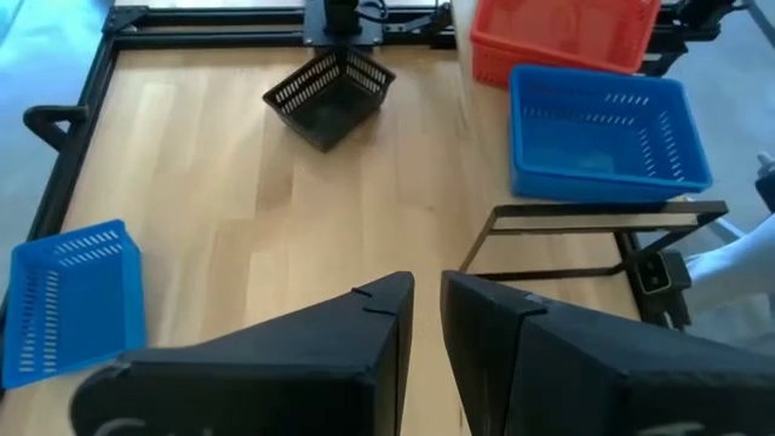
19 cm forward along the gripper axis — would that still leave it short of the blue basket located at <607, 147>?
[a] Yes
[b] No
[a]
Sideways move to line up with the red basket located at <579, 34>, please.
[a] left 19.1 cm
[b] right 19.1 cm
[b]
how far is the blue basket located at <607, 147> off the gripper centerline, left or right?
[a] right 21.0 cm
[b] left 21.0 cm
[a]
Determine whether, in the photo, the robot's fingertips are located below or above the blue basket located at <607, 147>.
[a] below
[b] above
[a]
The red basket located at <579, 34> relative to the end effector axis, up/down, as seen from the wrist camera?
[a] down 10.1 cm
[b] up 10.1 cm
[b]
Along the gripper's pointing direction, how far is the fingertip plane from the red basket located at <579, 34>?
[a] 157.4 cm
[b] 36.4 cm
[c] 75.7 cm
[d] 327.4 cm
[b]
